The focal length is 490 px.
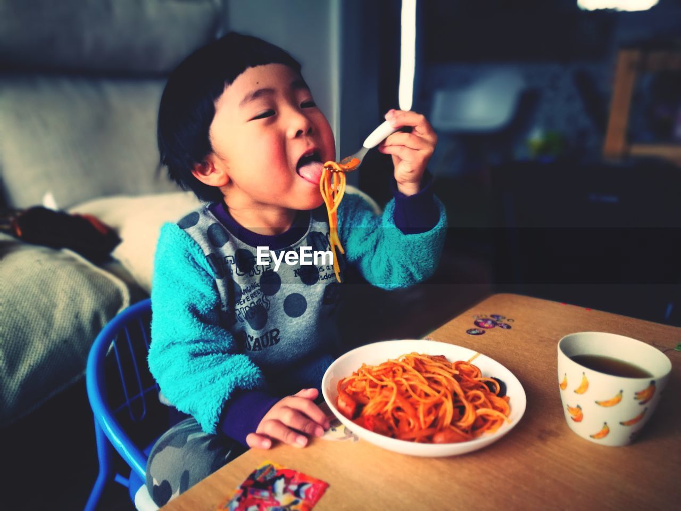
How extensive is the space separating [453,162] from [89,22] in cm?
465

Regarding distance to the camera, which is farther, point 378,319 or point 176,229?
point 378,319

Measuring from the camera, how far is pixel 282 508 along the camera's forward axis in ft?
1.50

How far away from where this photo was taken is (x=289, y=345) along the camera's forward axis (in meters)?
0.91

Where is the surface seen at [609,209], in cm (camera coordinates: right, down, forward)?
(80, -14, 146)

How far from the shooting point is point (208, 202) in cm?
97

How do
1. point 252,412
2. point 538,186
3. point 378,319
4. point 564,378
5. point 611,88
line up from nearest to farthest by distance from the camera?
point 564,378 → point 252,412 → point 538,186 → point 378,319 → point 611,88

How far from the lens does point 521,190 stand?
5.29 feet

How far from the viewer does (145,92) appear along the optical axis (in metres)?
2.37

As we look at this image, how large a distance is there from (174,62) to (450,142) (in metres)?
4.18

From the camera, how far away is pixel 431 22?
19.9 feet

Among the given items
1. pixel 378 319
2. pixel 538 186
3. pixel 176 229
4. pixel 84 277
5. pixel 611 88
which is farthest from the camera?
pixel 611 88

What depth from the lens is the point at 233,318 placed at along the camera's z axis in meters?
0.85

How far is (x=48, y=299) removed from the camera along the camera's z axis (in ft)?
4.08

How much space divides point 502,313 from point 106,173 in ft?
6.06

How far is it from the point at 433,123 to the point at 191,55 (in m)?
5.16

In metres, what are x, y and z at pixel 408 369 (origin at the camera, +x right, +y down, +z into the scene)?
(0.09, 0.15, 0.63)

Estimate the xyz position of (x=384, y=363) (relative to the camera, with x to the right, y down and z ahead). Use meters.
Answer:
(0.06, 0.14, 0.65)

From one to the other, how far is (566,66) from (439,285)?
4060 millimetres

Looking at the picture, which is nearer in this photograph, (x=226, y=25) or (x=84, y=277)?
(x=84, y=277)

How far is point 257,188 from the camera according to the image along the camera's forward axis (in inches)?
32.7

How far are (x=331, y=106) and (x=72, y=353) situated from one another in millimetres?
1555
